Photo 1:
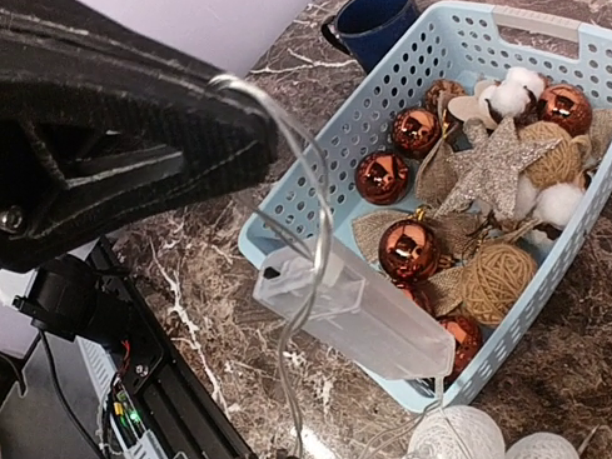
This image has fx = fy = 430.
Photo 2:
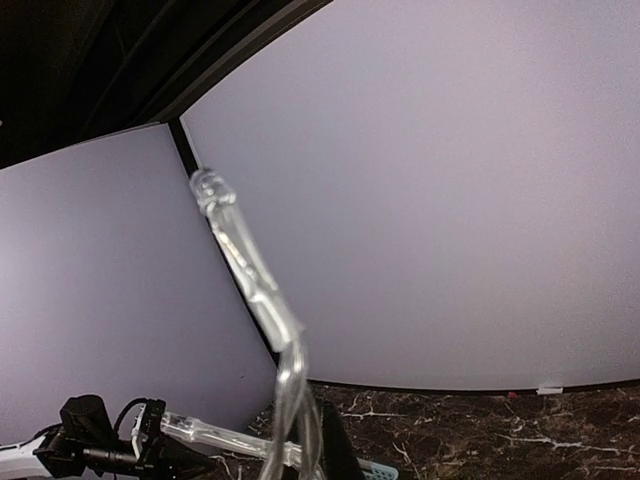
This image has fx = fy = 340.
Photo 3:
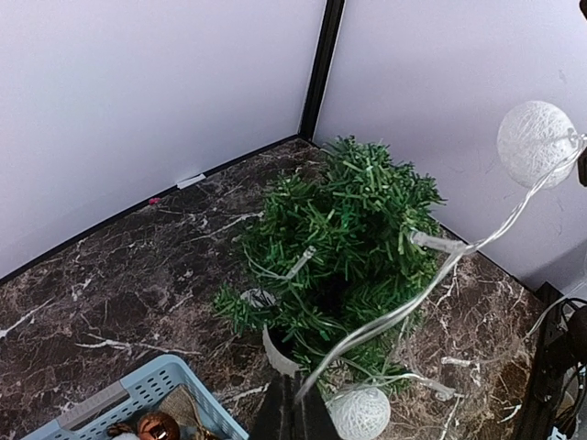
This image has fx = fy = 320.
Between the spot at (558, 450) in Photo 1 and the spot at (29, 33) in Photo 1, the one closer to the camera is the spot at (29, 33) in Photo 1.
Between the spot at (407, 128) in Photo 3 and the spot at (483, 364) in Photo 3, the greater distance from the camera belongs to the spot at (407, 128) in Photo 3.
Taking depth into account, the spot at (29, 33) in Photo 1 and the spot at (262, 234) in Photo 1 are 28 cm apart.
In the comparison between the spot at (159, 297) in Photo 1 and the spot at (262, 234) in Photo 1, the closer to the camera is the spot at (262, 234) in Photo 1.
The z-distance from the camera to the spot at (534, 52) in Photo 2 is 43 cm.
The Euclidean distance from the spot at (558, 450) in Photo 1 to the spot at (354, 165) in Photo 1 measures 27 cm.
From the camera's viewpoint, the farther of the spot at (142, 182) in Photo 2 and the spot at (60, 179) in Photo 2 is the spot at (142, 182) in Photo 2.
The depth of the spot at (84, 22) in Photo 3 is 30 cm.
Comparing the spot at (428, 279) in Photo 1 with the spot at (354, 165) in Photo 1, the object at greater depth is the spot at (354, 165) in Photo 1.
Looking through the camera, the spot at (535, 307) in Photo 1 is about 23 cm away.
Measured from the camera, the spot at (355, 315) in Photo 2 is 87 cm away.
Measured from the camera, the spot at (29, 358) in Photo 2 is 56 cm away.
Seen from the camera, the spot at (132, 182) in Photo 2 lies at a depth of 85 cm.
